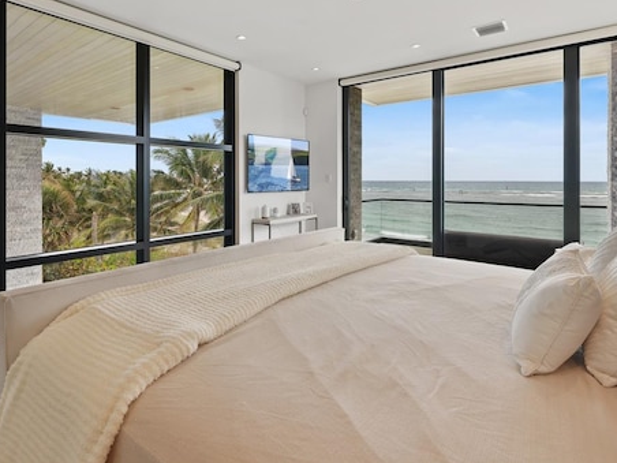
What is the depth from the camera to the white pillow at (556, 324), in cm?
107.5
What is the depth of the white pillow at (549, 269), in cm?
145.1
